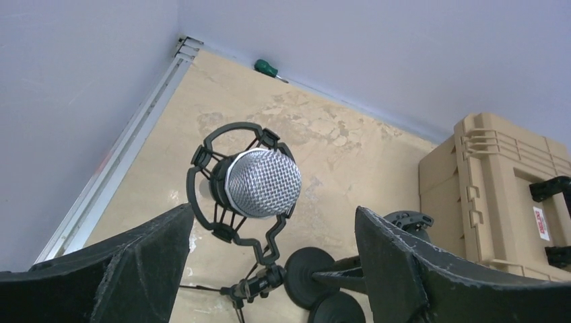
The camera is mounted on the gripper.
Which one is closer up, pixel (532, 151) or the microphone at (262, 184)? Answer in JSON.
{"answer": "microphone at (262, 184)"}
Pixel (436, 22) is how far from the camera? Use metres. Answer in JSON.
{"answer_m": 0.568}
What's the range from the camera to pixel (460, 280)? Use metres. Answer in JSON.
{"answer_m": 0.060}
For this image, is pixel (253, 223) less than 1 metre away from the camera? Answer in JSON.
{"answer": true}
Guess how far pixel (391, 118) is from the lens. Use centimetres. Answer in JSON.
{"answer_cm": 79.2}
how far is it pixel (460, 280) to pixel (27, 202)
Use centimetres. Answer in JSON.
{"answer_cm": 51.3}
